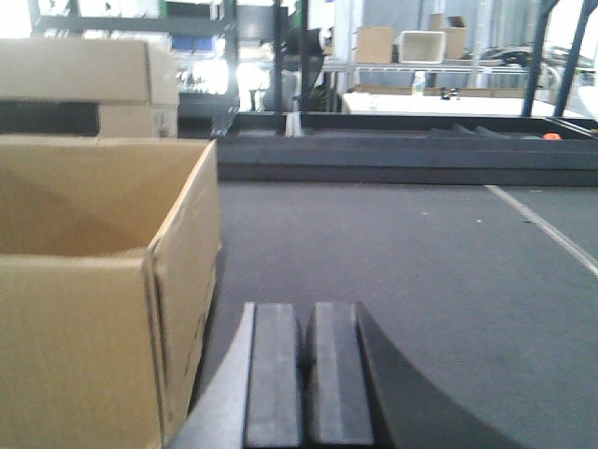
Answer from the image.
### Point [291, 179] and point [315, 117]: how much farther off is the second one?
32.6 in.

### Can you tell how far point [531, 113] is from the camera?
82.0 in.

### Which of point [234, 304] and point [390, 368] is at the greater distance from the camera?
Point [234, 304].

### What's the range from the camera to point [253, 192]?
38.5 in.

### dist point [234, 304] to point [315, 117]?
54.3 in.

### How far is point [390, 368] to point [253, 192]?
35.5 in.

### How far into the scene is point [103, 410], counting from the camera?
12.4 in.

